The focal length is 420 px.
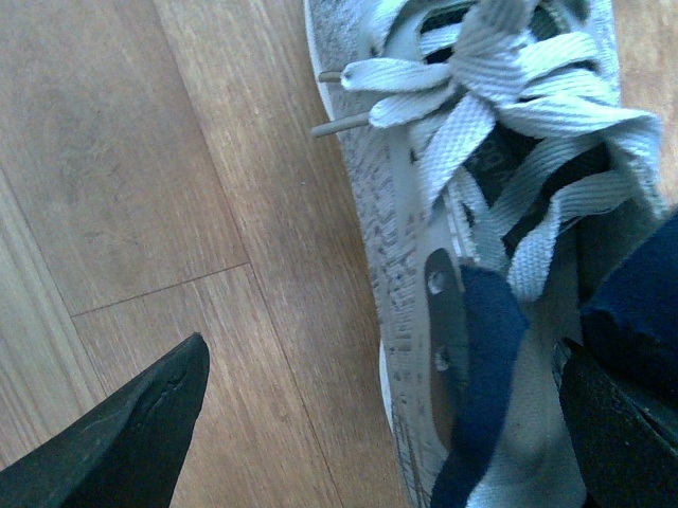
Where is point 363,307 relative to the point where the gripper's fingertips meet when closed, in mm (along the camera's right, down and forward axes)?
(2, 0, 85)

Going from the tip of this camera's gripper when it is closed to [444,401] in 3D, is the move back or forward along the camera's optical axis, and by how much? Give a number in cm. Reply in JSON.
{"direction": "back", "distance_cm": 2.7}

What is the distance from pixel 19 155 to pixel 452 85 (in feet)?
0.69

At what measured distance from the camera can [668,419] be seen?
0.07 meters

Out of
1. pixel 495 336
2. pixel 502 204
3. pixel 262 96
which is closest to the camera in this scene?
pixel 495 336

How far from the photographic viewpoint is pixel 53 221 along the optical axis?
20.1cm

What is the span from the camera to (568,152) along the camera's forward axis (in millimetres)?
84

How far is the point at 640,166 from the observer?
0.08 metres

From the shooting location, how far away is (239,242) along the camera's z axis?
0.19 metres

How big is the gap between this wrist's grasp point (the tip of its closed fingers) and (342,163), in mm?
96

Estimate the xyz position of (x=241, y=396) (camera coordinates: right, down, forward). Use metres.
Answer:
(-0.048, 0.067, 0.207)

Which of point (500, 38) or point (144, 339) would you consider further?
point (144, 339)

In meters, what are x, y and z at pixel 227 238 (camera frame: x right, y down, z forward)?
(-0.050, -0.009, 0.190)

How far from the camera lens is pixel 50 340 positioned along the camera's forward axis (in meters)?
0.22

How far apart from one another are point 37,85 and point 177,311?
0.12m

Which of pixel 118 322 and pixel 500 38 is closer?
pixel 500 38

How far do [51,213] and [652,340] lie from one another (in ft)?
0.77

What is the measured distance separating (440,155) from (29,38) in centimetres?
20.4

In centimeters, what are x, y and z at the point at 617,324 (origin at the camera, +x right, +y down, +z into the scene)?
(4.9, 1.2, 7.4)

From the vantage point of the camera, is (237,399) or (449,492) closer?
(449,492)

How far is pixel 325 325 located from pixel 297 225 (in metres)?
0.05

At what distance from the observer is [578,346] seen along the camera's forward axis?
3.65 inches

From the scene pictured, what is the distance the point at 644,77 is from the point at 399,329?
138 mm

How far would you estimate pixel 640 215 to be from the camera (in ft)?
0.26

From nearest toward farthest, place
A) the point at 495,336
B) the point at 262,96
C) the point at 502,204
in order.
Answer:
the point at 495,336
the point at 502,204
the point at 262,96

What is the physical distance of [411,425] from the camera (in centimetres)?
10.0

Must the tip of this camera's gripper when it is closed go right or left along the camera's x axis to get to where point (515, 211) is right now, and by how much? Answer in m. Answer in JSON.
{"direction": "right", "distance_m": 0.029}
